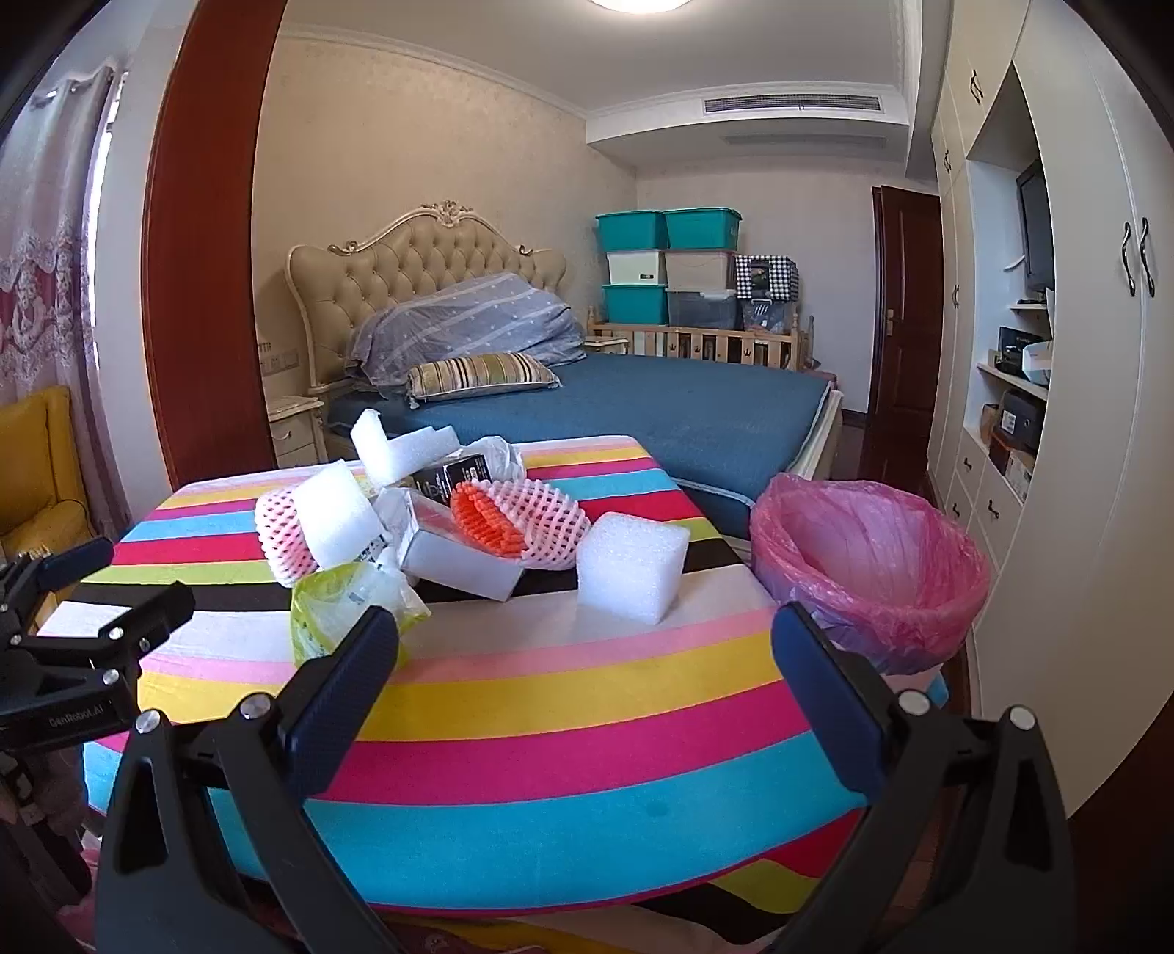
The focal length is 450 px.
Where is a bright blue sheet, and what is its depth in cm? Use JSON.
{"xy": [719, 425], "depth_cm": 118.6}
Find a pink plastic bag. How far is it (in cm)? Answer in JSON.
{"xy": [894, 584], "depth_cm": 38.1}
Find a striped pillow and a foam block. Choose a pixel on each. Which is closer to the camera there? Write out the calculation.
Striped pillow: at (450, 379), depth: about 152.9 cm
Foam block: at (629, 561), depth: about 30.2 cm
Comparison: 30.2 < 152.9
Answer: foam block
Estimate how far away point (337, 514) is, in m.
0.274
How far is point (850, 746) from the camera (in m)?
0.064
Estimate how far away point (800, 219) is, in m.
3.152
